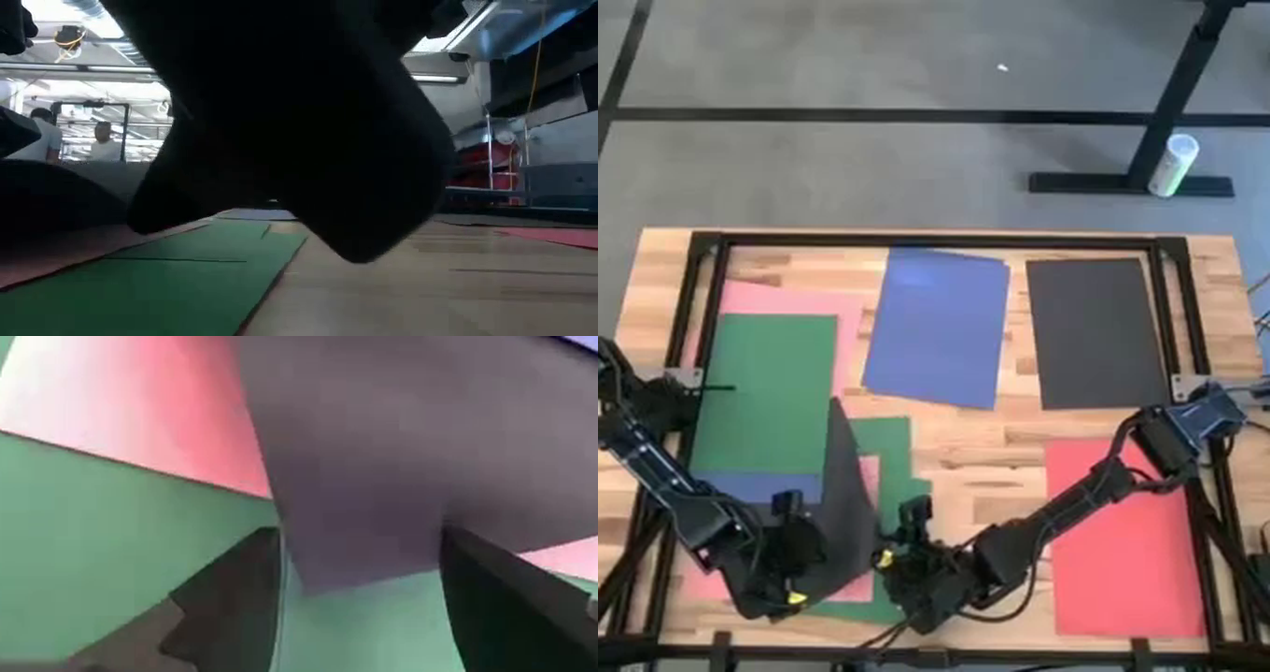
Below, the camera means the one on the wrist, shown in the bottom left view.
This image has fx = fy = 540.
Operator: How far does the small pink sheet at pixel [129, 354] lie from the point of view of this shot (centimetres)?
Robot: 12.8 cm.
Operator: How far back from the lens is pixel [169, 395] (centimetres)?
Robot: 12.9 cm.
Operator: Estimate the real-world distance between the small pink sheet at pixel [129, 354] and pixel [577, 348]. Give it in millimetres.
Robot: 168 mm.
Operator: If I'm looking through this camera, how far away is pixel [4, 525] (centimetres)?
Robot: 10.6 cm.
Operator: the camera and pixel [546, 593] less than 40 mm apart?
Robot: No.
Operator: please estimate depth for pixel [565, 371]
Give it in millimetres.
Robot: 194 mm.
